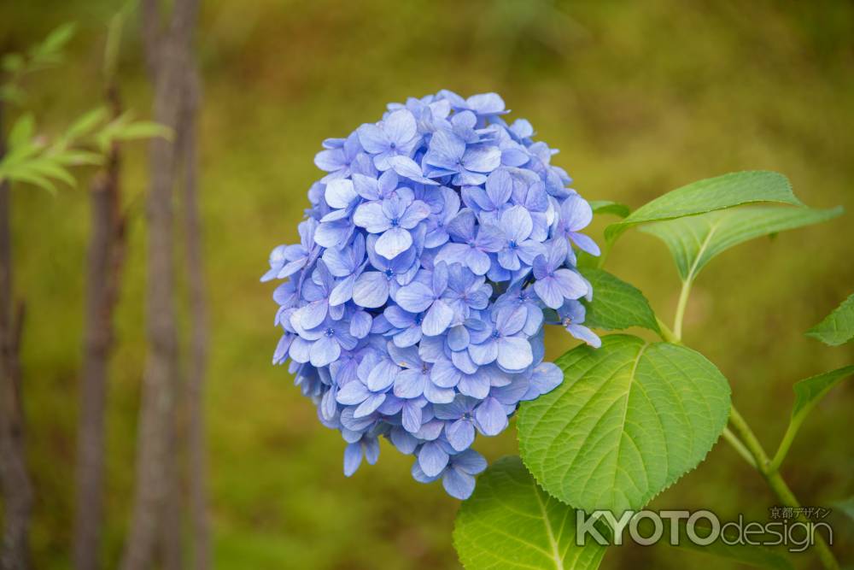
### Is the blue hydrangea flower at (432, 282) less than 23cm away from where the picture was taken?
No.

### If I'm looking through this camera, how far away is the spot at pixel (578, 441)?
51.6cm.

### What's the distance to the spot at pixel (161, 401) from the camera position?
73.3cm.

### Quick check: how far is the blue hydrangea flower at (432, 282) from the small green leaflet at (622, 422)?
10.9cm.

